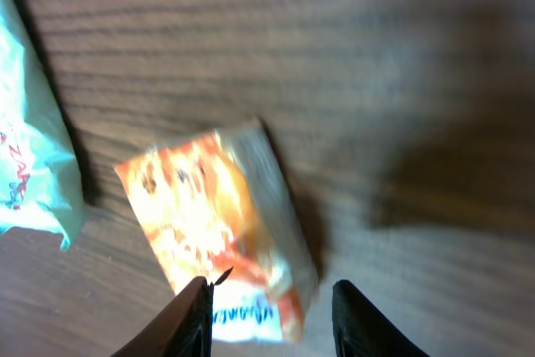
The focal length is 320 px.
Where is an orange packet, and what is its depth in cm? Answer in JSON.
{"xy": [205, 184], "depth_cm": 10.2}
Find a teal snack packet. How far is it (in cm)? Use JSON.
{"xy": [24, 194], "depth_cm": 13.8}
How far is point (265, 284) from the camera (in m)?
0.11
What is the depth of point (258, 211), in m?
0.10
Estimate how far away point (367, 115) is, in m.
0.10
